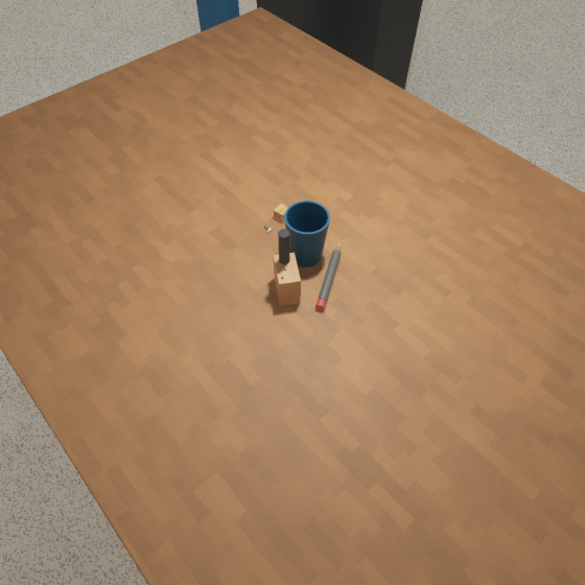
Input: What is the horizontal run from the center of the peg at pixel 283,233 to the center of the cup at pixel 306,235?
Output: about 0.075 meters
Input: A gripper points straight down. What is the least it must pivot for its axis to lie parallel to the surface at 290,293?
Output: about 0°
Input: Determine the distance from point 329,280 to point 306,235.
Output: about 0.097 meters
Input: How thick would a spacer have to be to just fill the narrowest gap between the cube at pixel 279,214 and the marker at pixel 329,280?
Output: about 0.118 meters
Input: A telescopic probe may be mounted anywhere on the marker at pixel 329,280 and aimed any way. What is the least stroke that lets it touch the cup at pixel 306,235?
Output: about 0.017 meters
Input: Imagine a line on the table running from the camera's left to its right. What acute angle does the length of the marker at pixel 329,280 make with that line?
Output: about 74°
